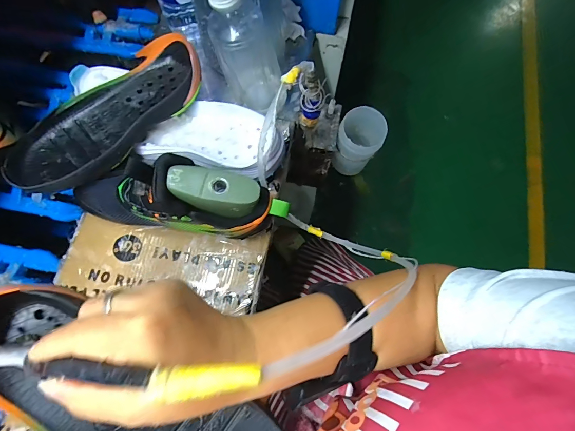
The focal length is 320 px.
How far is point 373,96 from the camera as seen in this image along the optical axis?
2.25 metres

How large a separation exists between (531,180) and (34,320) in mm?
1845

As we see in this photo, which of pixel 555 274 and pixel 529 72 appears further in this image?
pixel 529 72

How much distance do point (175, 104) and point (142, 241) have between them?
0.568ft

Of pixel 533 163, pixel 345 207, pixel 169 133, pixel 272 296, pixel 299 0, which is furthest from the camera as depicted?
pixel 533 163

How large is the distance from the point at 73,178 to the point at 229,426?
0.953ft

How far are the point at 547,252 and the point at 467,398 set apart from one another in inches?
61.35

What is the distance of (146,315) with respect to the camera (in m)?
0.16

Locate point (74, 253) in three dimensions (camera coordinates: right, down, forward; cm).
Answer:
(-26.1, 4.7, 39.4)

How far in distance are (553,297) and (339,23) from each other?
1.626 ft

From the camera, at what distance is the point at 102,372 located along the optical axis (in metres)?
0.16

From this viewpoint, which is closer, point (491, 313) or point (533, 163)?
point (491, 313)

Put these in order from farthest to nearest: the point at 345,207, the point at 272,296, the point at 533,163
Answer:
the point at 533,163 → the point at 345,207 → the point at 272,296

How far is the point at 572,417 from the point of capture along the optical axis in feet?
0.46

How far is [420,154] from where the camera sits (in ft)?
7.00

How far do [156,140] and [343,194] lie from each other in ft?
3.15

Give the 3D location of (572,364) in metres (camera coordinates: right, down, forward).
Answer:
(0.143, 0.075, 0.155)

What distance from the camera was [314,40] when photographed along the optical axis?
513mm

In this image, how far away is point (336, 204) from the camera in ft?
4.29

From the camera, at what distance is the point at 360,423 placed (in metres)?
0.22

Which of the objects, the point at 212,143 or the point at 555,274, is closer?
the point at 555,274

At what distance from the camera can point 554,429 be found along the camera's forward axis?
14.1 centimetres

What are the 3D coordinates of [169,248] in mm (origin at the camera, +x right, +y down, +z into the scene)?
(-146, 41, 396)
